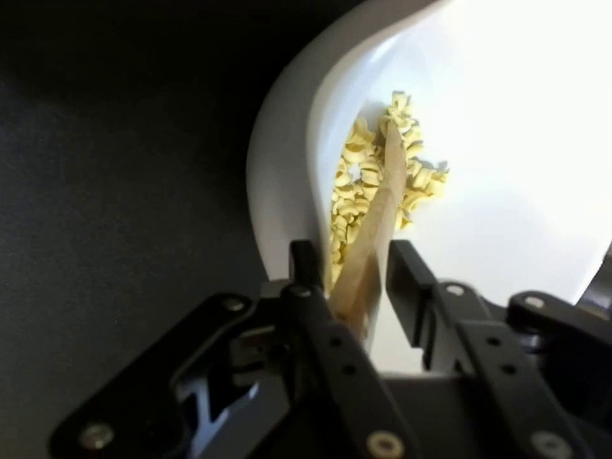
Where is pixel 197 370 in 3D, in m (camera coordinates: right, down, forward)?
(-0.023, 0.030, 0.096)

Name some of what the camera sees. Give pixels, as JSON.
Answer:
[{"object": "wooden spoon", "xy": [379, 213]}]

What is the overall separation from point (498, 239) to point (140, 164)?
27.3 centimetres

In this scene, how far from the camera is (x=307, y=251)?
0.514ft

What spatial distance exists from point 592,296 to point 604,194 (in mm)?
148

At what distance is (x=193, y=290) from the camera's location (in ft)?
1.123

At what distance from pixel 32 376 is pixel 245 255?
0.543 ft

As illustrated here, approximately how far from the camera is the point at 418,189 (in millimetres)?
389

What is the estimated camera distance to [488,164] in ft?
1.240

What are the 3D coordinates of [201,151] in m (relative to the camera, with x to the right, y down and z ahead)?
(-0.069, -0.051, 0.303)

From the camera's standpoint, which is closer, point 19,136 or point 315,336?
point 315,336

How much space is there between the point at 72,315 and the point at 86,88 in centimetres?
14.4

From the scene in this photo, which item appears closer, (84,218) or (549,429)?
(549,429)

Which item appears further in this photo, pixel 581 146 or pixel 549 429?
pixel 581 146

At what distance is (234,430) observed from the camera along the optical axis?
43.6cm

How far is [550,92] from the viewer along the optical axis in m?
0.332

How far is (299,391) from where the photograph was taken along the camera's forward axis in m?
0.105

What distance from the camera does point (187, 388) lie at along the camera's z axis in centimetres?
9.3
